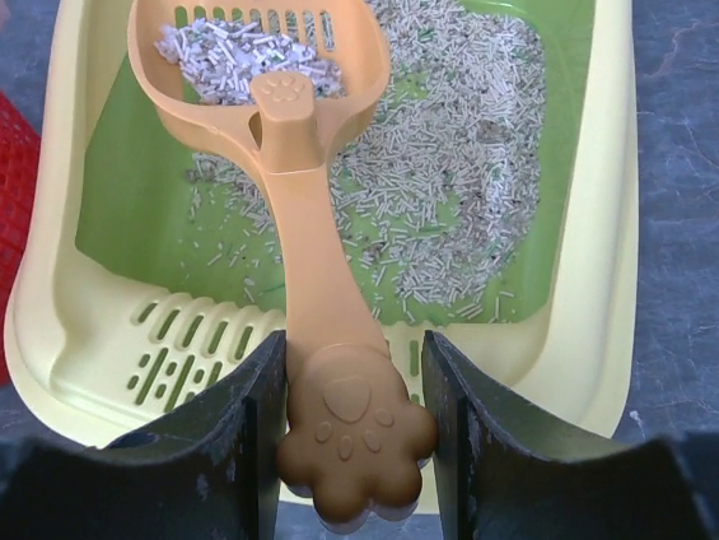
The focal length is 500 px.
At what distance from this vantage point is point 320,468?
0.353 ft

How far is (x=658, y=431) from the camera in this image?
25.8cm

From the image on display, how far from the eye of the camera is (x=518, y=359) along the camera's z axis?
189mm

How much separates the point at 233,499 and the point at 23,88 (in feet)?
1.443

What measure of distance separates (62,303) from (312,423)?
15.4 centimetres

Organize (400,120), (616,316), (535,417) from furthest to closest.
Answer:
(400,120) → (616,316) → (535,417)

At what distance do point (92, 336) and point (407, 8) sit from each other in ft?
0.999

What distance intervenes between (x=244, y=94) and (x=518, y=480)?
0.191 metres

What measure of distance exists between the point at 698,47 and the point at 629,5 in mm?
212

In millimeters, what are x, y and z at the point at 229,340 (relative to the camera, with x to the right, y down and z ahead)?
(-55, 30, 212)

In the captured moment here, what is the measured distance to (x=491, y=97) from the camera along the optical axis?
0.334m

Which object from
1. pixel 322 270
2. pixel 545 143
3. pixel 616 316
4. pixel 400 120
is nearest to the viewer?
pixel 322 270

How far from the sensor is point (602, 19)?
0.189 meters

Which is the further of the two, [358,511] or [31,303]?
[31,303]

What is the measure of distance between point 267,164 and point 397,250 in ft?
0.519

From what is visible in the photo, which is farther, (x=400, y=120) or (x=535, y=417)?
(x=400, y=120)

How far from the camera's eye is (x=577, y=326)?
0.182m

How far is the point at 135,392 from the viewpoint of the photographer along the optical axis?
0.202 metres

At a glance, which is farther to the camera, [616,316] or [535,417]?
[616,316]

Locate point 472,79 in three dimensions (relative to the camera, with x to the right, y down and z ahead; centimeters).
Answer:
(7.8, -13.0, 34.3)

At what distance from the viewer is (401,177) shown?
325mm

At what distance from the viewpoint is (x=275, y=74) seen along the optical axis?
160 millimetres

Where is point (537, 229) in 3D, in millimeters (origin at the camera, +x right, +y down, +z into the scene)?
(108, -24, 300)
